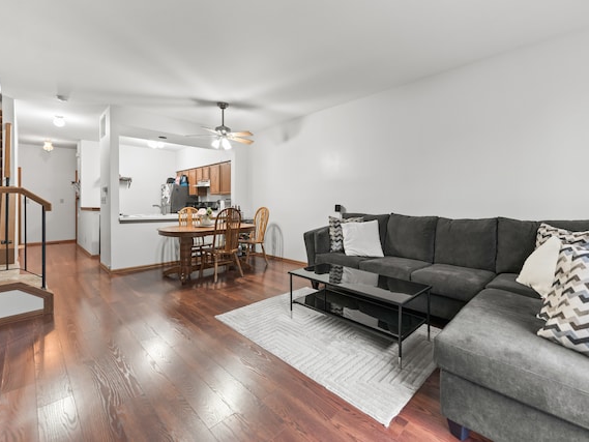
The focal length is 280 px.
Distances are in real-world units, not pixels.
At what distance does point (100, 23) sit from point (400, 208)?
11.5ft

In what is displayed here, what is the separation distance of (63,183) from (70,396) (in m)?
7.51

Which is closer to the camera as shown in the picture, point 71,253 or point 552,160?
point 552,160

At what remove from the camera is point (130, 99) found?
3971 millimetres

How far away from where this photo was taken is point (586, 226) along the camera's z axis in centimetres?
217

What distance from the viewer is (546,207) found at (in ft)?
8.38

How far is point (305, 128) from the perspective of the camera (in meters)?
4.67

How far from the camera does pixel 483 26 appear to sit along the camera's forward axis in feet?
7.57

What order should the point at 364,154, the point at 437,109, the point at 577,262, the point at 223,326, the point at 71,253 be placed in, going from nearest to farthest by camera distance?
the point at 577,262
the point at 223,326
the point at 437,109
the point at 364,154
the point at 71,253

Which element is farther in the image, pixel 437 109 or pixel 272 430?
pixel 437 109

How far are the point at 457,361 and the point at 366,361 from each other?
2.37 feet

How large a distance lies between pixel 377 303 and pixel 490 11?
245cm

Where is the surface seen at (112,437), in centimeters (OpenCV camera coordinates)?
(-82, 98, 129)

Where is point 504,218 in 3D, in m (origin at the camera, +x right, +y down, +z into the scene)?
(1.99, -0.02, 2.63)

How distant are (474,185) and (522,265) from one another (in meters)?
0.94

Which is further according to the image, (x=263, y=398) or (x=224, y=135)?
(x=224, y=135)

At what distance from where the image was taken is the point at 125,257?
4.34m

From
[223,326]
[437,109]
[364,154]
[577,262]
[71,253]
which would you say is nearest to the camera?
[577,262]

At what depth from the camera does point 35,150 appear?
687 cm

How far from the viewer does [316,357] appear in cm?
192

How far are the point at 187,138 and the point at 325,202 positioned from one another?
2.78 meters

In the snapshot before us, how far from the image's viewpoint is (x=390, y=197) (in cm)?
366

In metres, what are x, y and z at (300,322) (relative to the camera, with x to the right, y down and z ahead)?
(0.06, 0.88, 2.44)
